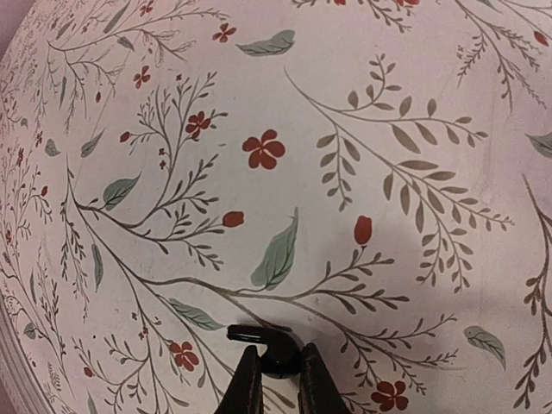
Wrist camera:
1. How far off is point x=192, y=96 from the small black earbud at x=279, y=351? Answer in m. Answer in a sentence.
Going straight from the small black earbud at x=279, y=351 to point x=192, y=96 covers 0.115 m.
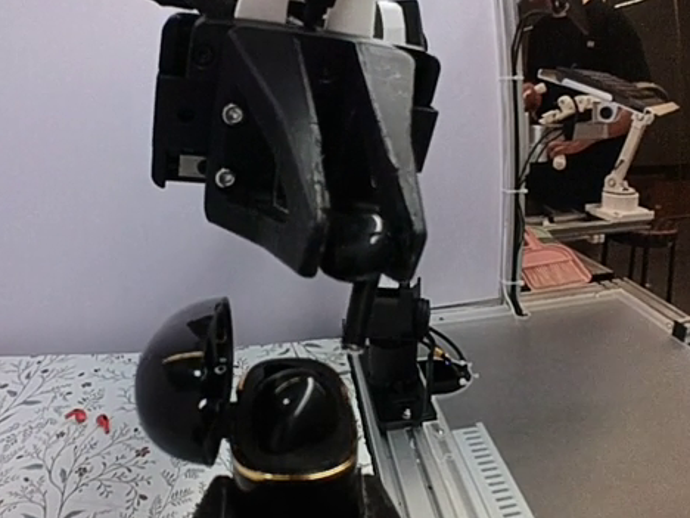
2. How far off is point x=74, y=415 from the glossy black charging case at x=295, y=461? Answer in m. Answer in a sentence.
Going straight from the glossy black charging case at x=295, y=461 to point x=74, y=415 covers 0.620 m.
